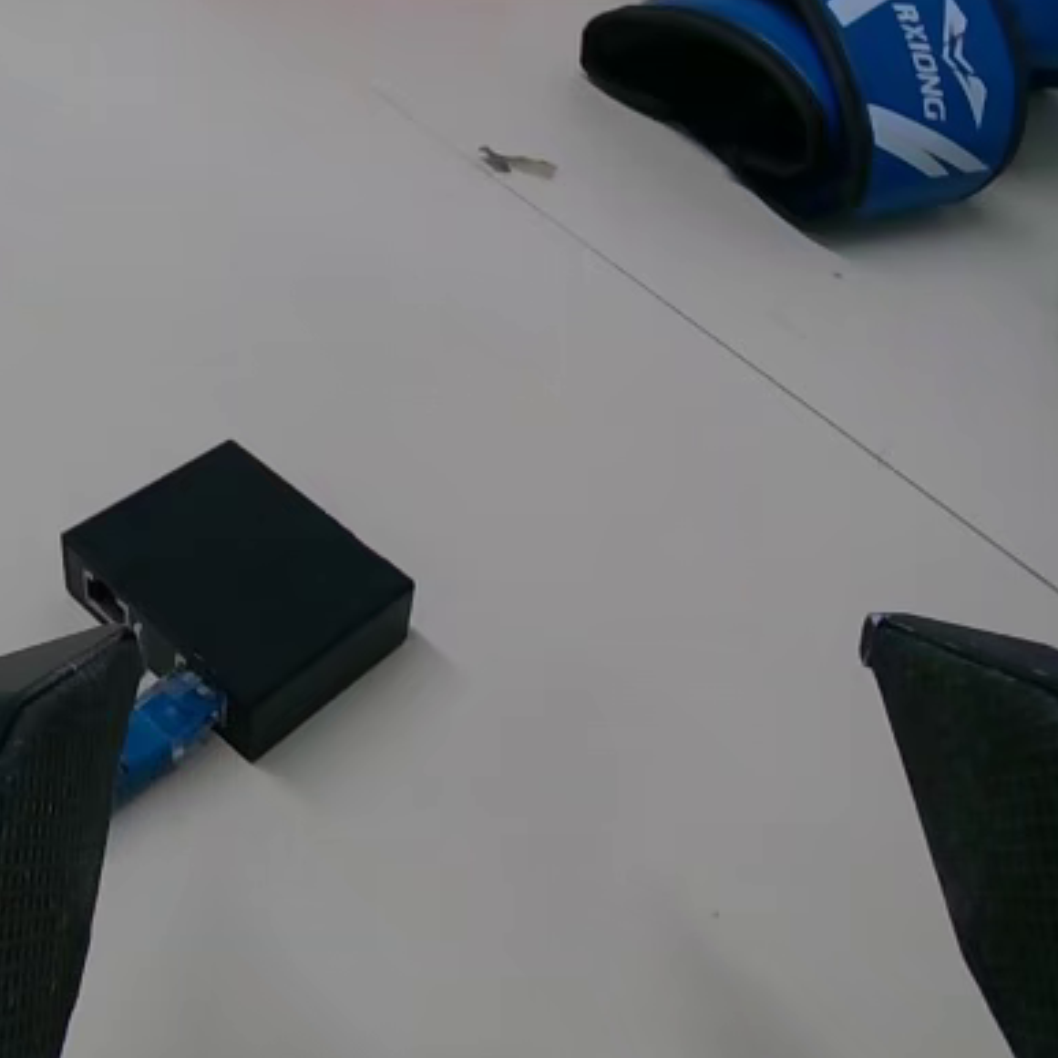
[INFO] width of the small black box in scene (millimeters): 56
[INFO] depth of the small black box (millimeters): 203
